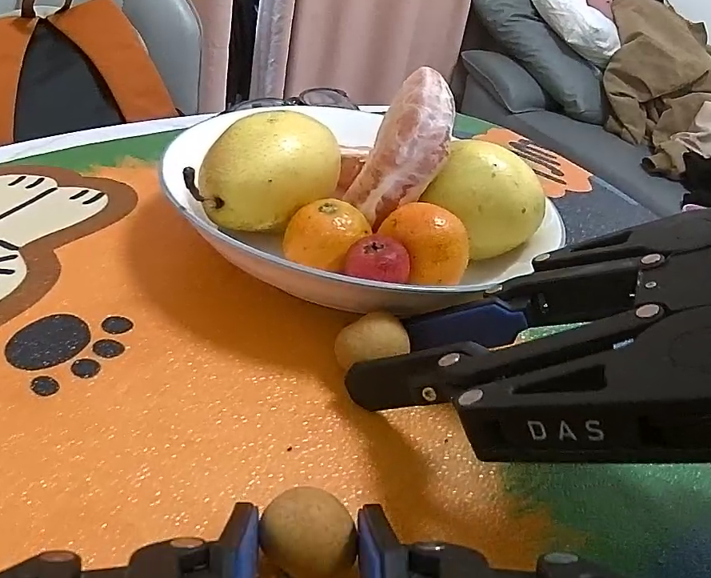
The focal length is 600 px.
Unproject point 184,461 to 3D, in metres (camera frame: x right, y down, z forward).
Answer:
(-0.056, 0.055, 0.183)

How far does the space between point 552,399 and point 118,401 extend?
5.78 inches

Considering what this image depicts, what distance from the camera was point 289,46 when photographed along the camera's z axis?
1.616 meters

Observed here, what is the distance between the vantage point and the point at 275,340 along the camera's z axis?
0.241m

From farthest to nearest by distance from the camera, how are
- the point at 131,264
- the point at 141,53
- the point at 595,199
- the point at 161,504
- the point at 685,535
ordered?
the point at 141,53 > the point at 595,199 > the point at 131,264 > the point at 685,535 > the point at 161,504

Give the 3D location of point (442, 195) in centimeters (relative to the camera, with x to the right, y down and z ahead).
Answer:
(4.0, -4.4, 27.3)

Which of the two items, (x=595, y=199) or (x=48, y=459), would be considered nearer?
(x=48, y=459)

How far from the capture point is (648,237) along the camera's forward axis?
0.203 meters

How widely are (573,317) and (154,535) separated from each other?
160 mm

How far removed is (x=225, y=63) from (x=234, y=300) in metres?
1.444

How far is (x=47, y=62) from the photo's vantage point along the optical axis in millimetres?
579

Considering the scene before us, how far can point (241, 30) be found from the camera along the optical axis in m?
1.603

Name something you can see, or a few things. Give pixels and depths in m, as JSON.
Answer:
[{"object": "small brown fruit", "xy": [308, 535], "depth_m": 0.137}, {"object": "orange mat", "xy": [156, 420], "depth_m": 0.195}]

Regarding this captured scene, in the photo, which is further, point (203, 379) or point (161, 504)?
point (203, 379)

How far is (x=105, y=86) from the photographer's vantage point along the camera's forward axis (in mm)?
601

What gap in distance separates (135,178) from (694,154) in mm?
1815

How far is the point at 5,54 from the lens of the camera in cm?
55.5

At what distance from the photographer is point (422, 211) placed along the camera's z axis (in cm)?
25.3
